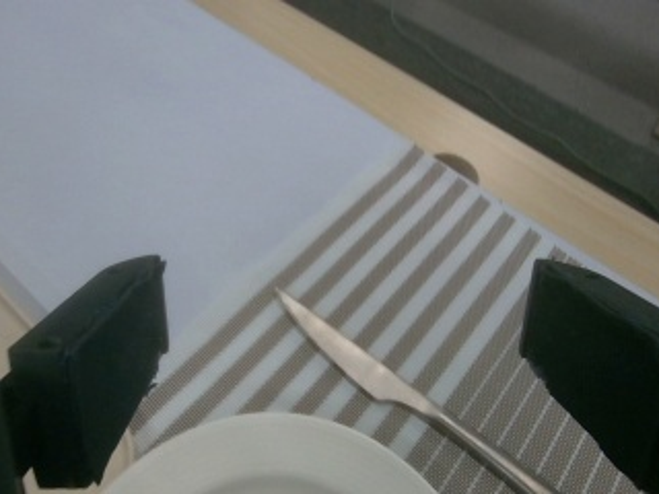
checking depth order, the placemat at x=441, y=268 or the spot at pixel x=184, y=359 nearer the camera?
The spot at pixel x=184, y=359
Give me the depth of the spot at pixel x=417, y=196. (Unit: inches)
14.0 in
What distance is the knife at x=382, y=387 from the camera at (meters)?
0.277 m
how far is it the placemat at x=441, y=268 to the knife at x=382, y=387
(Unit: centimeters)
9.9 cm
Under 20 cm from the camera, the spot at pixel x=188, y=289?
Nope
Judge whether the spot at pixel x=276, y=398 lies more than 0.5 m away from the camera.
Nope
